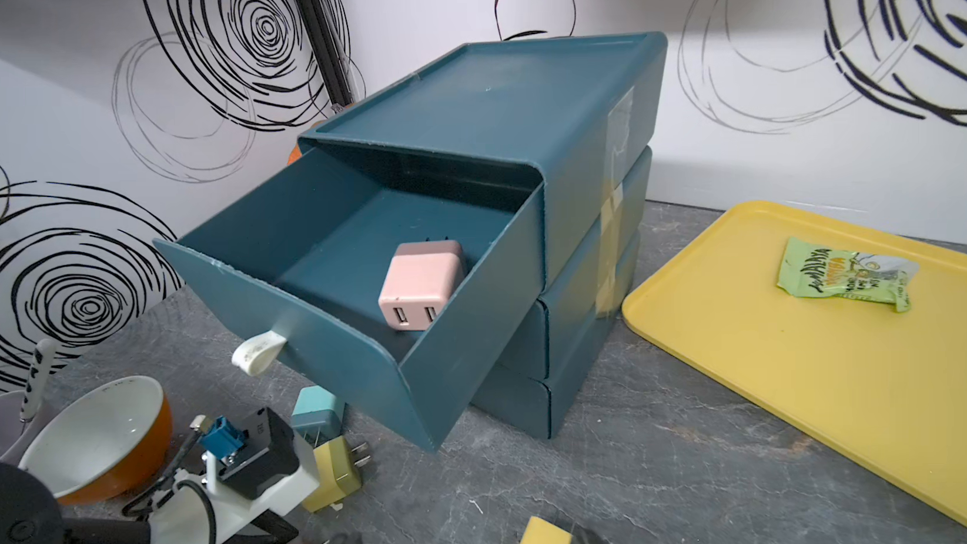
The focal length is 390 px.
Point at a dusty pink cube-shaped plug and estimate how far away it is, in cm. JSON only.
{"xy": [427, 264], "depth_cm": 21.9}
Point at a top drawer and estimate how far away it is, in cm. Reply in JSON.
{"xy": [552, 103], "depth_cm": 23.1}
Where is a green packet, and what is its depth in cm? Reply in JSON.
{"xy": [823, 272], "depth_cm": 39.4}
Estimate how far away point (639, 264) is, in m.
0.47
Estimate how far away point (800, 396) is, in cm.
31.8
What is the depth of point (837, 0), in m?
0.38
